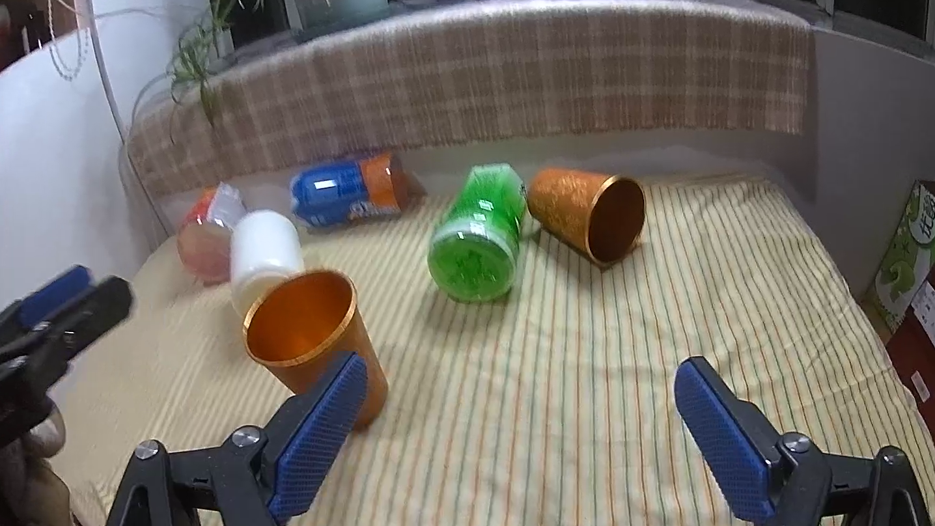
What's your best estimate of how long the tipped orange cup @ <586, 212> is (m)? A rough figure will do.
0.10 meters
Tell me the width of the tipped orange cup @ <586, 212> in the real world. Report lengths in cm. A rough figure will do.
6 centimeters
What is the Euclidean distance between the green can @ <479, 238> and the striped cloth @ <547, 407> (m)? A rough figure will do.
0.12 meters
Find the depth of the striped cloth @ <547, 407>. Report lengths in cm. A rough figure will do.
23 centimeters
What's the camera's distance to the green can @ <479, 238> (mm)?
270 millimeters
